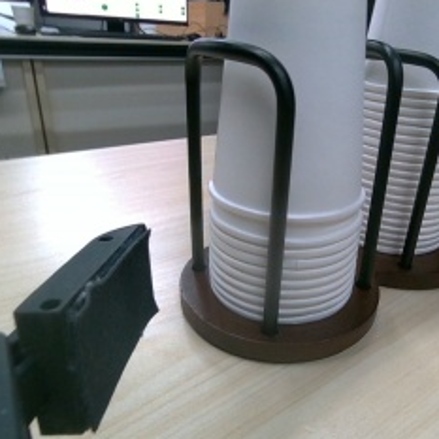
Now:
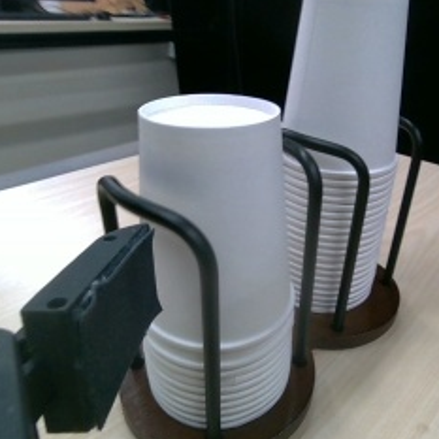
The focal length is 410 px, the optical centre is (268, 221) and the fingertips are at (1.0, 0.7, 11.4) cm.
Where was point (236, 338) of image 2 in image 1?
[305, 210]
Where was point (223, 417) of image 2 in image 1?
[281, 307]
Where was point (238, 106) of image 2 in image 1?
out of view
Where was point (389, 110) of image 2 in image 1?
out of view
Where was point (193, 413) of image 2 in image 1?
[251, 301]
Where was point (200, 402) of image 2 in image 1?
[260, 286]
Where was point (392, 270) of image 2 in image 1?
out of view
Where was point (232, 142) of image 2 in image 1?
out of view
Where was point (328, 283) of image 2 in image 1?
[398, 218]
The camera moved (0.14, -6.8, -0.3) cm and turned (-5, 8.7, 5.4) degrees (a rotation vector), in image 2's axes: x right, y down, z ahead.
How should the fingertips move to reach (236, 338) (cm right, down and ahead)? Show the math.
Match in image 1: (305, 210)
Lens distortion: small
Without the rotation = (305, 210) rotated by (5, -8.7, -5.4) degrees = (240, 174)
Parallax in y = 174 − 338 = -164 px
Pixels from centre = 174 − 221 = -47 px
Depth = (focal length × move down − pixels from centre × move ahead) ÷ parallax = (410 × (-6.8) − (-47) × (-0.3)) ÷ (-164) = (-2788 − 14.1) ÷ (-164) = -2802.1 ÷ (-164) = 17.1 cm
Right of the camera = (x − centre x) × depth ÷ focal length = (236 − 268) × 17.1 ÷ 410 = -1.3 cm
Down from the camera = (y − centre y) × depth ÷ focal length = (338 − 221) × 17.1 ÷ 410 = 4.9 cm
Offset = (right, down, depth) − fingertips = (-1.3, 4.9, 17.1) − (1.0, 0.7, 11.4) = (-2.3, 4.2, 5.7) cm
Would the fingertips close on that exact spot? no
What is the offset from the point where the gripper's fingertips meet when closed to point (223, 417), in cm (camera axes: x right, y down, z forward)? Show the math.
Match in image 1: (281, 307)
Lens distortion: small
Without the rotation = (281, 307) rotated by (5, -8.7, -5.4) degrees = (225, 272)
Parallax in y = 272 − 417 = -145 px
Pixels from centre = 272 − 221 = 51 px
Depth = (focal length × move down − pixels from centre × move ahead) ÷ parallax = (410 × (-6.8) − 51 × (-0.3)) ÷ (-145) = (-2788 − (-15.3)) ÷ (-145) = -2772.7 ÷ (-145) = 19.1 cm
Right of the camera = (x − centre x) × depth ÷ focal length = (223 − 268) × 19.1 ÷ 410 = -2.1 cm
Down from the camera = (y − centre y) × depth ÷ focal length = (417 − 221) × 19.1 ÷ 410 = 9.1 cm
Offset = (right, down, depth) − fingertips = (-2.1, 9.1, 19.1) − (1.0, 0.7, 11.4) = (-3.1, 8.4, 7.7) cm
Would the fingertips close on that exact spot? no
